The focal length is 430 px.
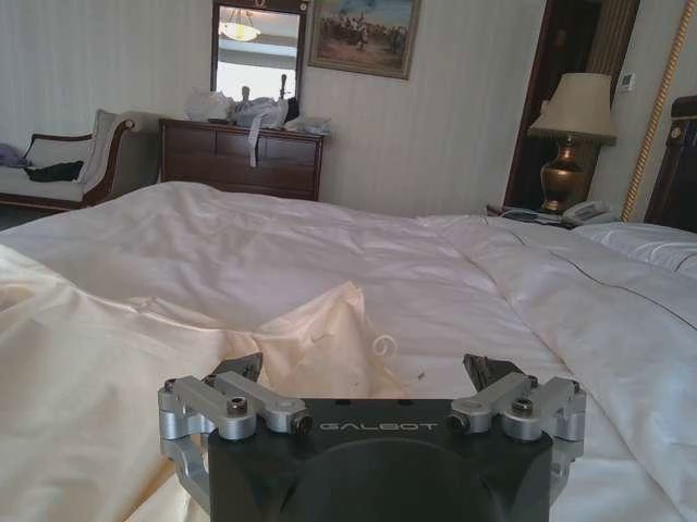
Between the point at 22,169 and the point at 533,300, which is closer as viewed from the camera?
the point at 533,300

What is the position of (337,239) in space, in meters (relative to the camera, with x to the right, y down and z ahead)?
(-0.019, -0.067, 1.174)

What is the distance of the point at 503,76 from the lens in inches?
134.26

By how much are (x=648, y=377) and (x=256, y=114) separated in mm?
2986

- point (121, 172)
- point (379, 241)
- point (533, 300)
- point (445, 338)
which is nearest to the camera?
point (445, 338)

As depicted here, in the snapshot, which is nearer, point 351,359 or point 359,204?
point 351,359

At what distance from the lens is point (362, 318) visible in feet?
1.877

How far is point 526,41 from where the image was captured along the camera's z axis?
3.339 m

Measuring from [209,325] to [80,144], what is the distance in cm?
360.1

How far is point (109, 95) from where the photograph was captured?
134.62 inches

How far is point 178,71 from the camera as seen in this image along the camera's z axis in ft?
11.078

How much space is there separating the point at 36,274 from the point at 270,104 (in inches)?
109.83

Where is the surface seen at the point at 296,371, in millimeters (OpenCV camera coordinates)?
(-51, 116, 459)

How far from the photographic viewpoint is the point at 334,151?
3566 mm

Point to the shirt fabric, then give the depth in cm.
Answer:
(163,370), 44.9 cm

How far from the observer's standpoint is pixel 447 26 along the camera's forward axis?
10.845ft

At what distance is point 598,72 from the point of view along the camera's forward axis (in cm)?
245.0

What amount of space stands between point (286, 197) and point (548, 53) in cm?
229.2
